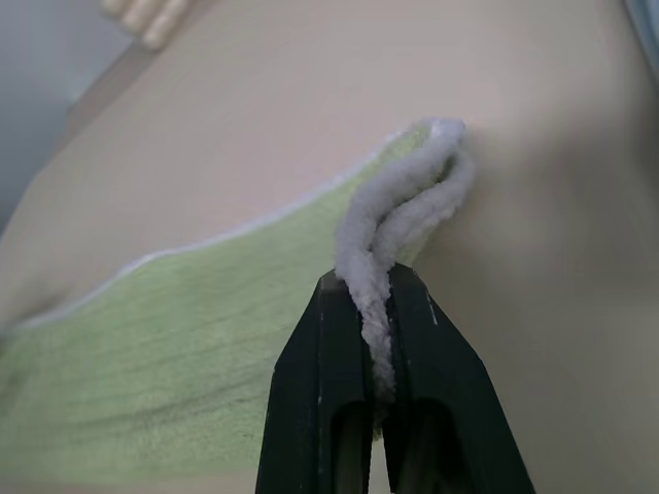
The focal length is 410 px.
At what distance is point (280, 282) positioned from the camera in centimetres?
16.2

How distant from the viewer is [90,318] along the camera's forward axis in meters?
0.26

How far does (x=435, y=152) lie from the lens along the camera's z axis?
11.4 centimetres

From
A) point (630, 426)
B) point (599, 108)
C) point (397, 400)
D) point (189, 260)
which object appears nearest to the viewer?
point (397, 400)

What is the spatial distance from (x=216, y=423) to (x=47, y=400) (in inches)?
6.66

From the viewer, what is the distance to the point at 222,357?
163 millimetres

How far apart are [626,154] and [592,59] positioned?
0.04 metres

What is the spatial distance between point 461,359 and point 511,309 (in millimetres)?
53

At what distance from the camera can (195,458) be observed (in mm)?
157

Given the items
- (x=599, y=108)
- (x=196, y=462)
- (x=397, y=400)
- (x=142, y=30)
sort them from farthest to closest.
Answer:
(x=142, y=30), (x=196, y=462), (x=599, y=108), (x=397, y=400)

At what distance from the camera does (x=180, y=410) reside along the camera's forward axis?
166 millimetres

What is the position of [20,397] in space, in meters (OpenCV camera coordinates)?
(-0.212, 0.106, 0.279)

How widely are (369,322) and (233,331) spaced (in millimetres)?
109

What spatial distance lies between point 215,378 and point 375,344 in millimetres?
113

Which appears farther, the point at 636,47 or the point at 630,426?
the point at 636,47

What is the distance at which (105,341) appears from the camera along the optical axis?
233mm

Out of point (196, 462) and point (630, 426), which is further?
point (196, 462)

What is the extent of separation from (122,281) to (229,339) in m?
0.11

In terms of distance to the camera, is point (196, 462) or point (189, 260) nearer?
point (196, 462)

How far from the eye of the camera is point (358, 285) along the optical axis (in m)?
0.07

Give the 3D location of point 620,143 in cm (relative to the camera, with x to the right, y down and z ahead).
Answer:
(8.1, -2.8, 11.2)

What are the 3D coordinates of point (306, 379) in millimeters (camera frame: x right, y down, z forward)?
(-3, 20, 62)

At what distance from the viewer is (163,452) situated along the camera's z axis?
0.547 ft
